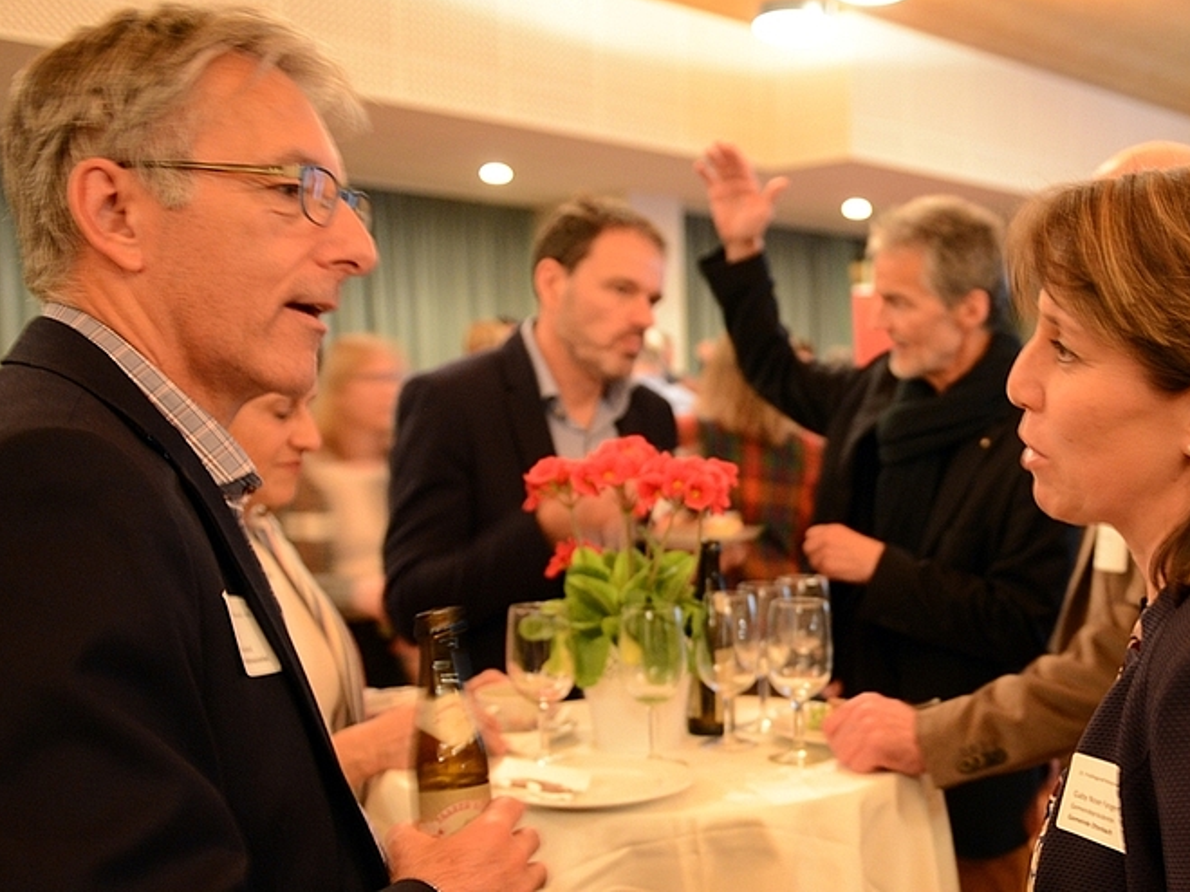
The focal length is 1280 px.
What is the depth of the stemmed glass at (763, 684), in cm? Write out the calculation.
Endpoints: (757, 580), (757, 738)
Physical size ≈ 24.9 cm
Size in the image = 738 - 580 = 158 px
Distance = focal length × physical size / size in the image = 1280 × 24.9 / 158 = 201.7 cm
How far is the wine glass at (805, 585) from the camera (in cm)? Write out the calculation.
Endpoints: (773, 583), (829, 587)
Physical size ≈ 9.3 cm
Size in the image = √((829 - 773)² + (587 - 583)²) = 56 px
Distance = focal length × physical size / size in the image = 1280 × 9.3 / 56 = 212.6 cm
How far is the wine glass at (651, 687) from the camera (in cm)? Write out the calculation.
Endpoints: (647, 603), (655, 757)
Physical size ≈ 23.3 cm
Size in the image = √((655 - 647)² + (757 - 603)²) = 154 px
Distance = focal length × physical size / size in the image = 1280 × 23.3 / 154 = 193.7 cm
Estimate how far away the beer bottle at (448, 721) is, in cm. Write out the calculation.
Endpoints: (440, 607), (456, 831)
Physical size ≈ 27.6 cm
Size in the image = √((456 - 440)² + (831 - 607)²) = 225 px
Distance = focal length × physical size / size in the image = 1280 × 27.6 / 225 = 157.0 cm
